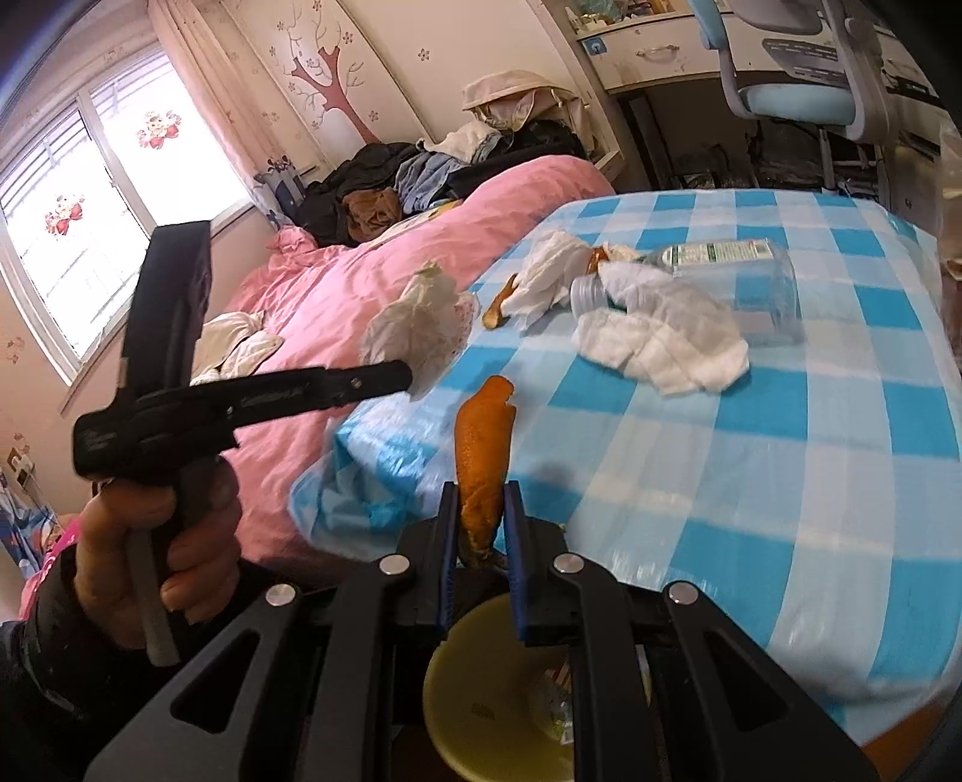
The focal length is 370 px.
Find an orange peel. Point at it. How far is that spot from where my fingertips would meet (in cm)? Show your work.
Where the fingertips would meet: at (483, 506), depth ≈ 12.9 cm
Orange peel: at (483, 456), depth ≈ 12.5 cm
Ahead = object depth − fingertip depth = 12.5 − 12.9 = -0.4 cm
Right of the fingertips ≈ 0.0 cm
Down from the fingertips ≈ -1.9 cm
Straight-line distance = √(ahead² + right² + down²) = √((-0.4)² + 0.0² + (-1.9)²) = 1.9 cm
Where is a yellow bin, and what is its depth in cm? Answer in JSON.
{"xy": [481, 723], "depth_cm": 31.2}
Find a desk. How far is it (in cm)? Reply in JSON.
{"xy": [780, 480], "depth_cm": 13.0}
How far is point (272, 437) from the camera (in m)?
0.363
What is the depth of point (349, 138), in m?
1.253
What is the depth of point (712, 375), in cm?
18.5
